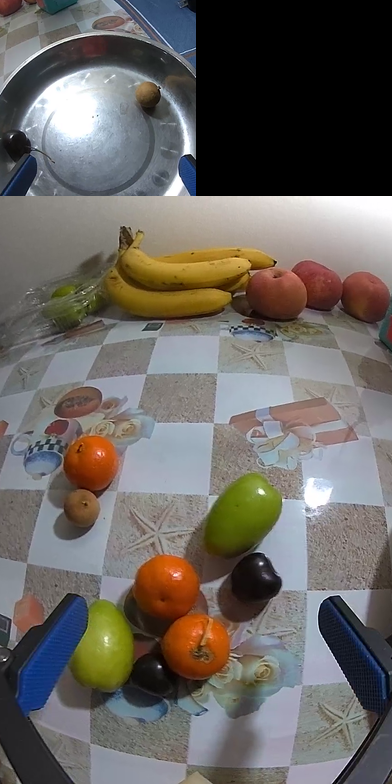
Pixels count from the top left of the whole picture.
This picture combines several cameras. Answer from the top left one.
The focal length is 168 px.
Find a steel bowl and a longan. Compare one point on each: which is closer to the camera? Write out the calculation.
Steel bowl: pixel (96, 35), depth ≈ 18.6 cm
Longan: pixel (148, 94), depth ≈ 15.4 cm
Compare the depths: 15.4 < 18.6
Closer: longan
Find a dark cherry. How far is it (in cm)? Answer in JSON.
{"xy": [14, 144], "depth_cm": 14.8}
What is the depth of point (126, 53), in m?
0.190
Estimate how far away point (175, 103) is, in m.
0.168
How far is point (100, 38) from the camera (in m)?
0.187
